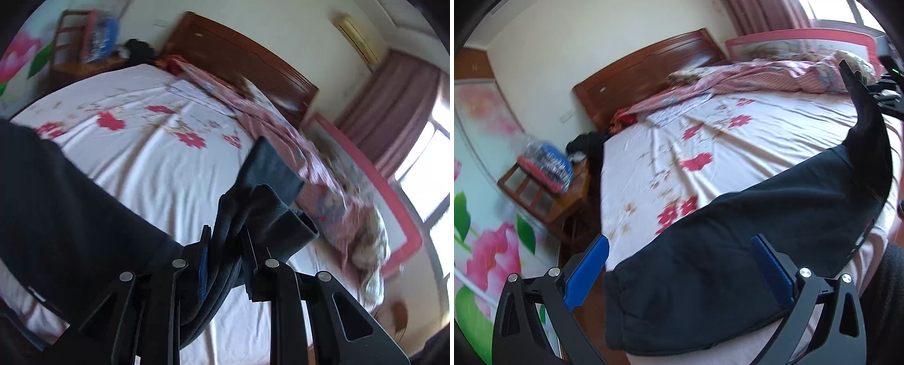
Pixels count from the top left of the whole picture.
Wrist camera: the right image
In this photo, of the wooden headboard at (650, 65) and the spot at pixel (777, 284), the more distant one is the wooden headboard at (650, 65).
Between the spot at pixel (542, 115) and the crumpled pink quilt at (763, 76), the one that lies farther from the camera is the spot at pixel (542, 115).
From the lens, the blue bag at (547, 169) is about 92.1 cm away.
